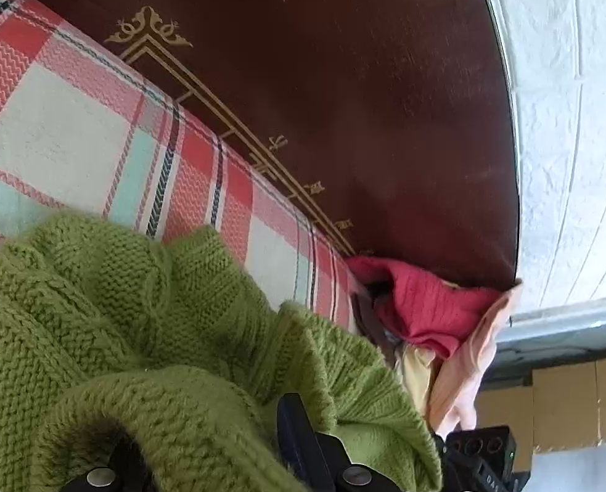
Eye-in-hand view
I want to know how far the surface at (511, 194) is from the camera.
0.383 m
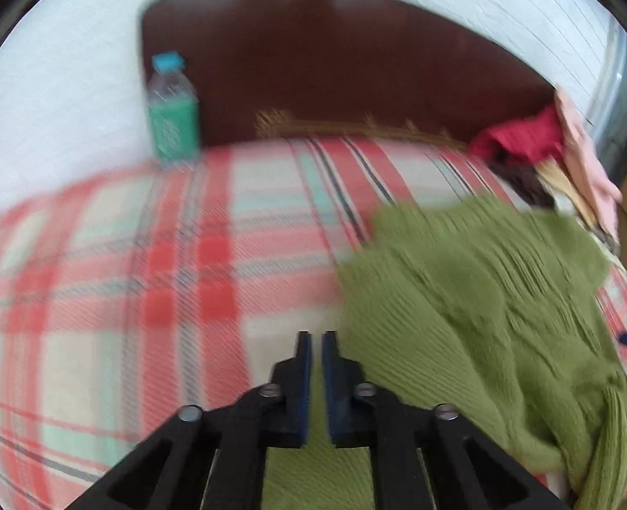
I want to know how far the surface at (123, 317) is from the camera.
0.160 m
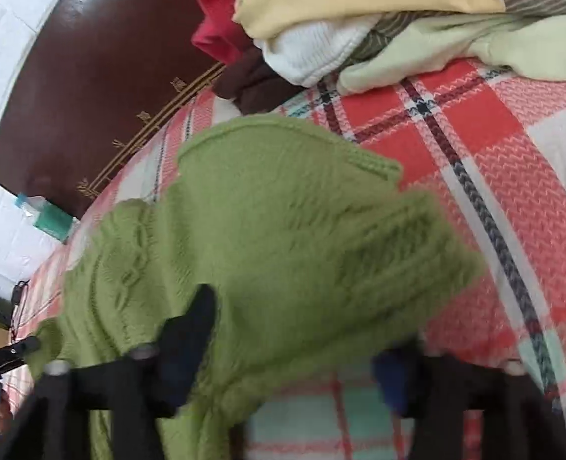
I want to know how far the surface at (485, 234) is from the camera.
0.098 m
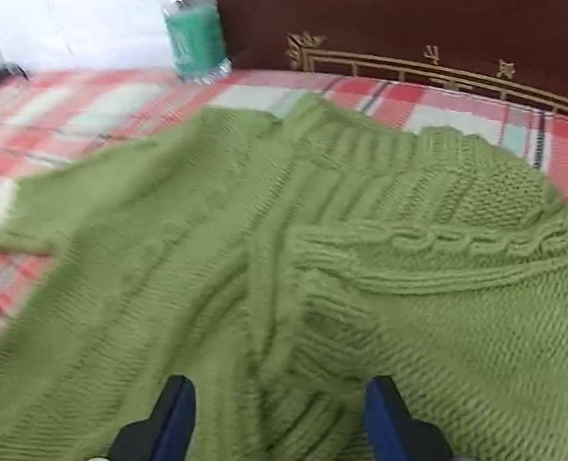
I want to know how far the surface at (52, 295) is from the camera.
0.233 m
